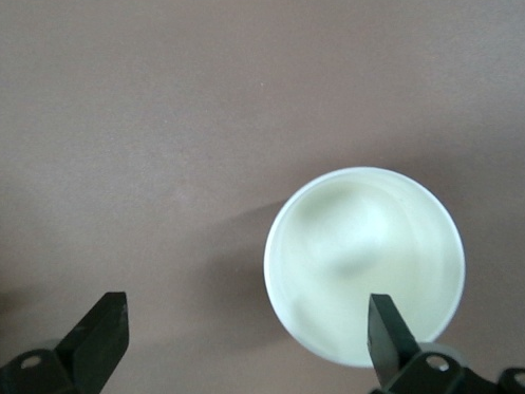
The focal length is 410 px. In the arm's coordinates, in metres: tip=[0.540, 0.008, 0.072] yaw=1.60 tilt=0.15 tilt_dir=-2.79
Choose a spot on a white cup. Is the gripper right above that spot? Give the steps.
White cup: pixel (360, 231)
Spot straight below the gripper: (263, 273)
Gap right in the picture ≈ 0.056 m
Gap up in the picture ≈ 0.025 m
Picture right, in the arm's axes = (cos(yaw), sin(yaw)) = (cos(1.60), sin(1.60)) = (-0.029, 1.000)
Picture up, in the arm's axes = (-sin(yaw), cos(yaw)) = (-1.000, -0.029)
Move = gap right × picture right + gap up × picture up = 0.056 × (-0.029, 1.000) + 0.025 × (-1.000, -0.029) = (-0.027, 0.055) m
Goal = tip + move = (0.540, 0.008) + (-0.027, 0.055) = (0.513, 0.063) m
Distance to move = √((-0.027)² + 0.055²) = 0.061 m
Lined up (within 0.02 m)? 0.061 ≥ 0.02, so no
